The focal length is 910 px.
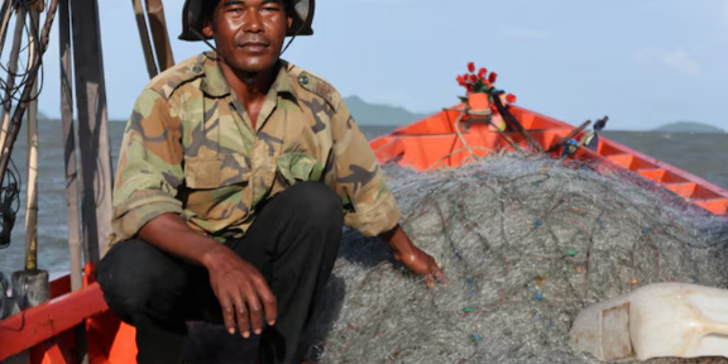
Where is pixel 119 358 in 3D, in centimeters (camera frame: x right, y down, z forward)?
(-98, 70, 370)

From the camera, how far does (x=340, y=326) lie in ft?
11.4

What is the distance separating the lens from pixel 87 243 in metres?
3.91

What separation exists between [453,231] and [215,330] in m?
1.04

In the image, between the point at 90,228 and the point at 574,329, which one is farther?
the point at 90,228

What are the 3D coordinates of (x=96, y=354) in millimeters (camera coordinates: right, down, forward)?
(-1045, 672, 3614)

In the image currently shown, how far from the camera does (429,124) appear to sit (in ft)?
28.8

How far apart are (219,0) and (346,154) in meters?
0.68

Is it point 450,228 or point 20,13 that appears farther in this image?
point 450,228

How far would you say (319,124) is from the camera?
10.2 feet

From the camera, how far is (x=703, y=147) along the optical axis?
32.8m

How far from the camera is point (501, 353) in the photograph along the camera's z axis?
3.03m

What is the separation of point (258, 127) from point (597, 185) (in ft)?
5.94

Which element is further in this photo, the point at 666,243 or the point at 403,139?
the point at 403,139

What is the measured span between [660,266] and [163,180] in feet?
6.39

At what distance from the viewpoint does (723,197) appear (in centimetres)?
553

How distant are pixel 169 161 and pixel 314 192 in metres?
0.46

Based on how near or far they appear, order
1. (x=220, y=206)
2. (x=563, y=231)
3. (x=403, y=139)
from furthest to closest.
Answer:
(x=403, y=139)
(x=563, y=231)
(x=220, y=206)

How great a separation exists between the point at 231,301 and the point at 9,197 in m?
1.08

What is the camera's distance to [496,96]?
8.25 metres

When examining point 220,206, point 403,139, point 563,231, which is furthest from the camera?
point 403,139

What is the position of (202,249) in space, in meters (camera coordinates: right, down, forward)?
(-0.45, 0.19, 2.54)

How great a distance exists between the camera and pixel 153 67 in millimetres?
4252
